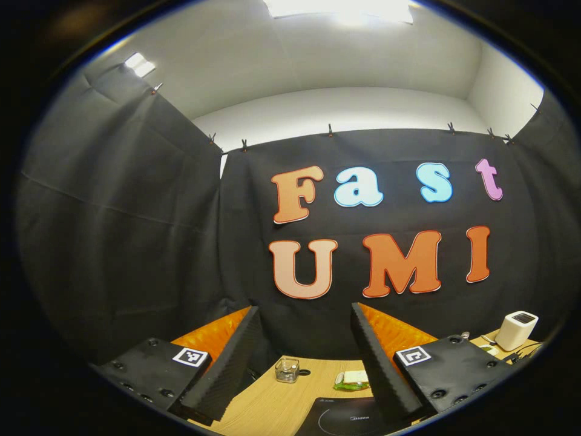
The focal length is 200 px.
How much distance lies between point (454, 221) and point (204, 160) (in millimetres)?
1199

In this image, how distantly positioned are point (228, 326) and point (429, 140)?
1.034 m

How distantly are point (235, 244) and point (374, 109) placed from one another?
1.849m

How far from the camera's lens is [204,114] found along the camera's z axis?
2.247 meters

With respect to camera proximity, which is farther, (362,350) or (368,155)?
(368,155)

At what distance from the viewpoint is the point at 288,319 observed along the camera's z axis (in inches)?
28.32

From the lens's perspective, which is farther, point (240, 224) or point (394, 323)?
point (240, 224)

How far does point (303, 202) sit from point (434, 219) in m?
0.542

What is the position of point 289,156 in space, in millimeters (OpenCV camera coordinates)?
(-7, -343, 901)

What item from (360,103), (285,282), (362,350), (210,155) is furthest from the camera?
(360,103)

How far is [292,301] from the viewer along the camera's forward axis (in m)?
0.729

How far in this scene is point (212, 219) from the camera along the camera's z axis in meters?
0.866

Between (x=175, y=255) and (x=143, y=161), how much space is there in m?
0.426

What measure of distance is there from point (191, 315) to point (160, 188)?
0.576 meters

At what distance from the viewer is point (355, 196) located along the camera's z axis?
71.9cm

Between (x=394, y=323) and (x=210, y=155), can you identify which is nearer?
(x=394, y=323)

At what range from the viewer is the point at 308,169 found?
0.829m

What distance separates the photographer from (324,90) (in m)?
1.776

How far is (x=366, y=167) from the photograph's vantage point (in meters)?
0.739

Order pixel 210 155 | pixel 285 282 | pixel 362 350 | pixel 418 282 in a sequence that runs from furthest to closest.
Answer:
pixel 210 155
pixel 285 282
pixel 418 282
pixel 362 350

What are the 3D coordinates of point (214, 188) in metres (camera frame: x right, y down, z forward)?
(-0.398, -0.173, 0.937)

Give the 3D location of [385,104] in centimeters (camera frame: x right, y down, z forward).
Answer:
(96.5, -134.6, 147.4)

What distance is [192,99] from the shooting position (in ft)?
6.207
